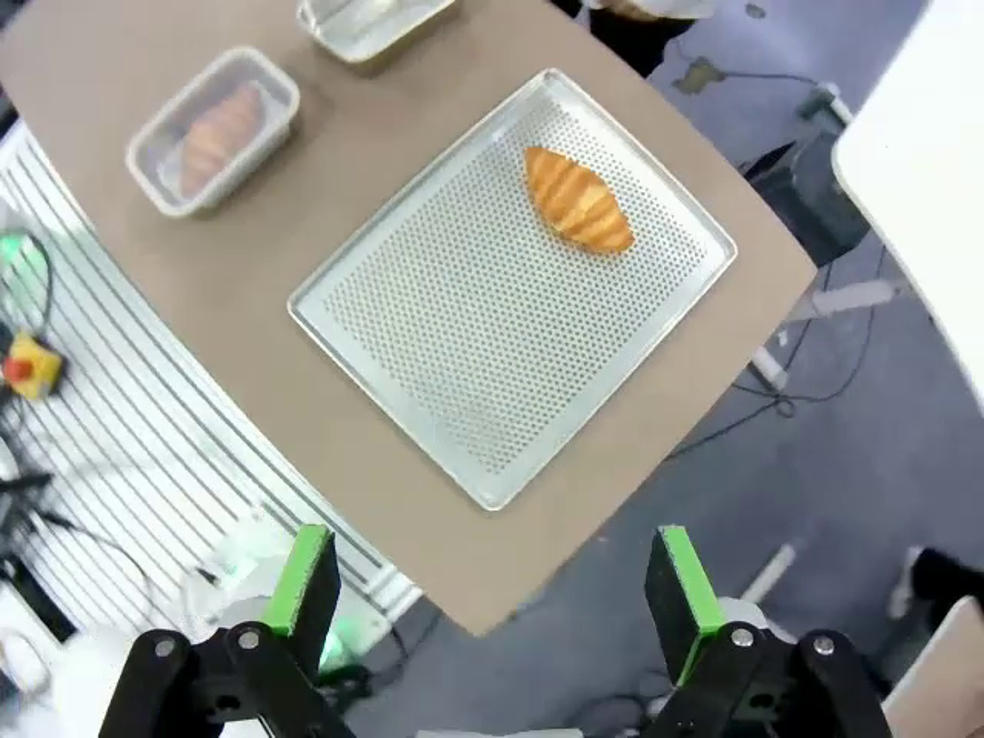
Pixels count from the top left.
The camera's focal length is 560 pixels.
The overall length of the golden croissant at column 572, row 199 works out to 14.6 cm.
